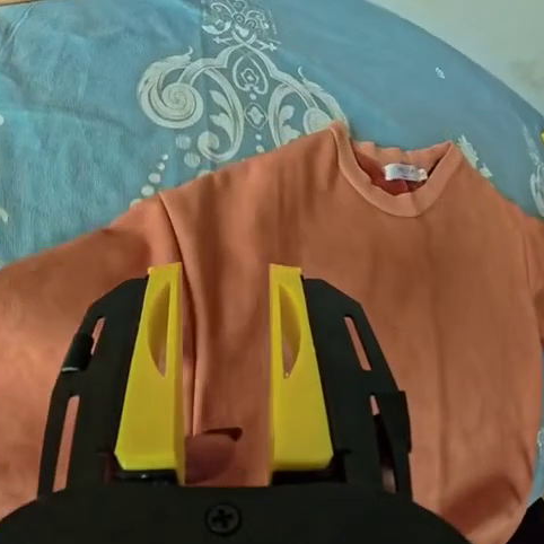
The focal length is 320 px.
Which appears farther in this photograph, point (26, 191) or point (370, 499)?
point (26, 191)

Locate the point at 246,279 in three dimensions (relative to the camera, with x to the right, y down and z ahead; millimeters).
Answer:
(-20, 6, 247)

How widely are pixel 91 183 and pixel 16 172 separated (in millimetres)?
73

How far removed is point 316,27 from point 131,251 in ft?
1.309

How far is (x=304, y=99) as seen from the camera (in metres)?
0.332

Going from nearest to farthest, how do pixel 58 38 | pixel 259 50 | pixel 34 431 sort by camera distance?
1. pixel 34 431
2. pixel 58 38
3. pixel 259 50

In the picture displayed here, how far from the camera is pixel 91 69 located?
24.5cm

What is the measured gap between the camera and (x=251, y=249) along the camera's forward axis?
256mm

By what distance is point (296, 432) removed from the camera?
6.8 cm

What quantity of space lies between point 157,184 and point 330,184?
169mm

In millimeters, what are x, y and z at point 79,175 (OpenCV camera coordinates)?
(-161, -85, 229)

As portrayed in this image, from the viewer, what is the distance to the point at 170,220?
0.228 metres

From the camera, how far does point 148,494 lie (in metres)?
0.046

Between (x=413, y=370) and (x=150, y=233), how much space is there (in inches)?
11.57

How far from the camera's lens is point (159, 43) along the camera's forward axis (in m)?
0.278

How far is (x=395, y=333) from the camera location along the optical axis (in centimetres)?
31.8

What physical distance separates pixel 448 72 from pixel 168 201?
58.3 cm

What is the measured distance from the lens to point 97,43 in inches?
9.88

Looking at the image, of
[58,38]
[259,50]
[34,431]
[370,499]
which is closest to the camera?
[370,499]

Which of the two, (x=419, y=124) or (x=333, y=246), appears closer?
(x=333, y=246)

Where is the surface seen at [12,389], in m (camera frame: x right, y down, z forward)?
(-0.194, 0.091, 0.176)

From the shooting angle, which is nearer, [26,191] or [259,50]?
[26,191]

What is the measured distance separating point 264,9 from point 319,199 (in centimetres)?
28.5
